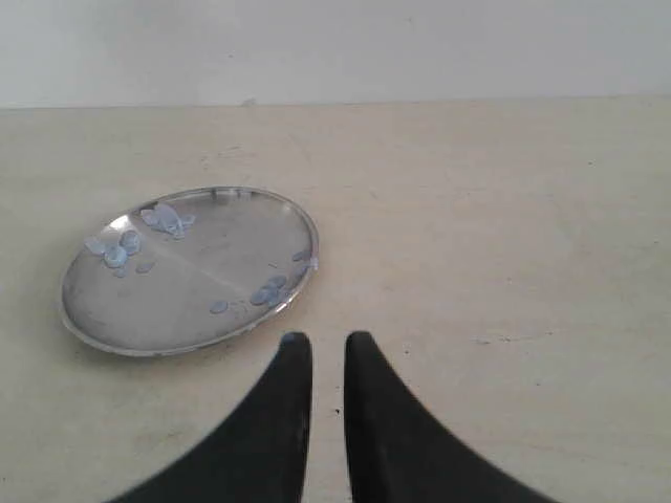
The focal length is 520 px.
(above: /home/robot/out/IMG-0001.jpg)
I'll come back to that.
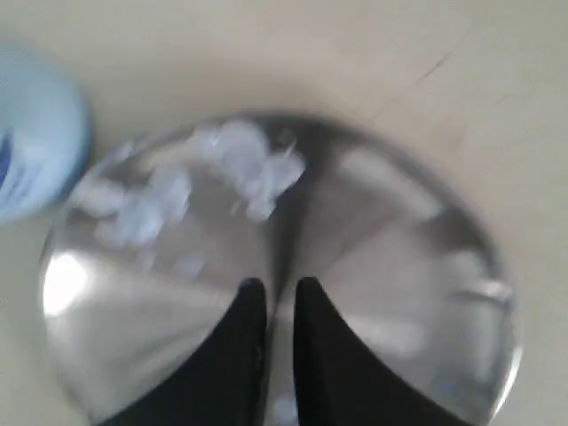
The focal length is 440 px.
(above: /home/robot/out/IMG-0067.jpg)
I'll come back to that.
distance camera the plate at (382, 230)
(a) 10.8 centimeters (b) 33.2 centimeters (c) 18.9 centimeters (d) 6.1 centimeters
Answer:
(c)
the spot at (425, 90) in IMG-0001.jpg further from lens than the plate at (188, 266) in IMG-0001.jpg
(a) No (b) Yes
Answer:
(b)
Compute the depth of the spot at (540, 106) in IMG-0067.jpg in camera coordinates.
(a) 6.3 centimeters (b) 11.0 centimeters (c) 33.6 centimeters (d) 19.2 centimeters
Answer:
(d)
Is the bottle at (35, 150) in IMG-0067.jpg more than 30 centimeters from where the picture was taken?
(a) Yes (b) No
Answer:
(b)
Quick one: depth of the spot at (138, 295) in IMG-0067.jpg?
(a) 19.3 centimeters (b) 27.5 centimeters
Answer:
(a)
